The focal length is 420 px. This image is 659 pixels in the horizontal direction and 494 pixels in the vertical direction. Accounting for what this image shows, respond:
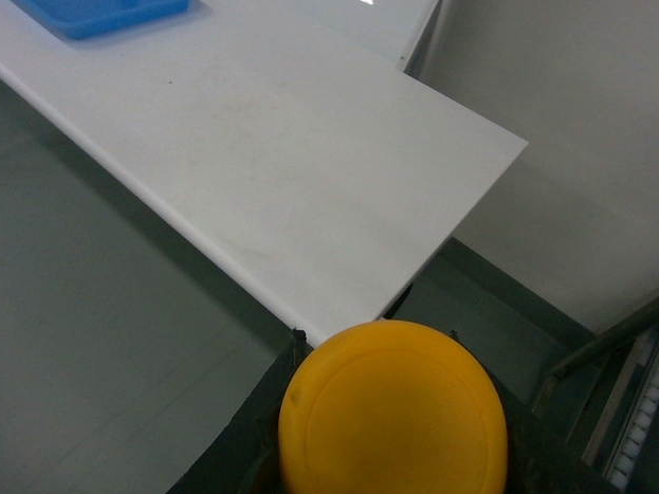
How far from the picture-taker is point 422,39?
72.7 cm

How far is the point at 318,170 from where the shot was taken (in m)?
0.547

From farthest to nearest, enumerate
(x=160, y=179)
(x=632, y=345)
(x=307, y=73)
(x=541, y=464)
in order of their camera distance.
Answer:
1. (x=632, y=345)
2. (x=307, y=73)
3. (x=160, y=179)
4. (x=541, y=464)

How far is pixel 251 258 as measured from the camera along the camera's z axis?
1.454ft

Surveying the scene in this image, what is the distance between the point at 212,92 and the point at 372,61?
0.294m

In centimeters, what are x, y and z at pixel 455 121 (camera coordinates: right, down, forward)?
(20.0, -20.0, 66.9)

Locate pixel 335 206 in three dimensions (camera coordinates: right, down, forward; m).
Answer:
(0.008, -0.048, 0.510)

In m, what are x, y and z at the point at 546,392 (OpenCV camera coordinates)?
(0.572, 0.386, 1.091)

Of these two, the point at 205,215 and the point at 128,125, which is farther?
the point at 128,125

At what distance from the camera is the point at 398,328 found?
77 millimetres

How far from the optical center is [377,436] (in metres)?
0.068

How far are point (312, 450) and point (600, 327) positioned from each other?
1.362 meters

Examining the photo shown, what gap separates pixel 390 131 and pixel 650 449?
2.779 feet

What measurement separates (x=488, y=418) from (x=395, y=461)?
0.017 meters

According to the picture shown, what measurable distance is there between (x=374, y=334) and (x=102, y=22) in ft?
2.443

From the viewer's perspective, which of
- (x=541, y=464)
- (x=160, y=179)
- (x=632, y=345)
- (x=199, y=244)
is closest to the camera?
(x=541, y=464)

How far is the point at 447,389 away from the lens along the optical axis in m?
0.071

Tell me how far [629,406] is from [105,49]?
46.91 inches

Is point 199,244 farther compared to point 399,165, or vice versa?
point 399,165

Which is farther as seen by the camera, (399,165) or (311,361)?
(399,165)

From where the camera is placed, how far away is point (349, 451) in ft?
0.221

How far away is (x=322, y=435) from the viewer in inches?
2.66

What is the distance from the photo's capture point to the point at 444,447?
68mm
